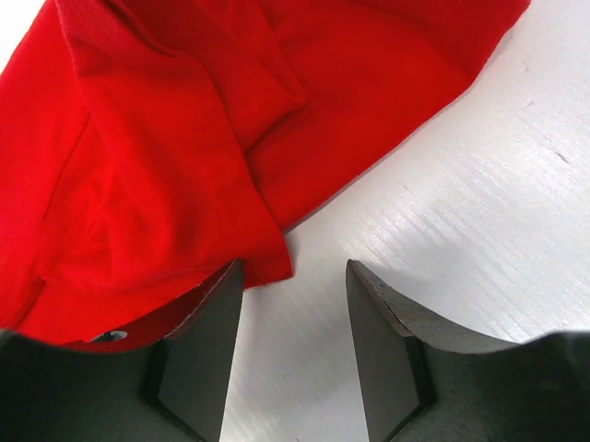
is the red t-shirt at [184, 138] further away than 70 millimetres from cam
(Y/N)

Y

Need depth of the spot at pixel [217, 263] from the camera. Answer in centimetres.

That's 15.8 centimetres.

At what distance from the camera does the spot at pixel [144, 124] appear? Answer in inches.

6.0 inches.

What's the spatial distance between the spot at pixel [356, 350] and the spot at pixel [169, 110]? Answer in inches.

It's about 4.8 inches.

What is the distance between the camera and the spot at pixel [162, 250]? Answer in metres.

0.150 metres from the camera.

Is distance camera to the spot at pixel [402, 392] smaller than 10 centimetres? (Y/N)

Y

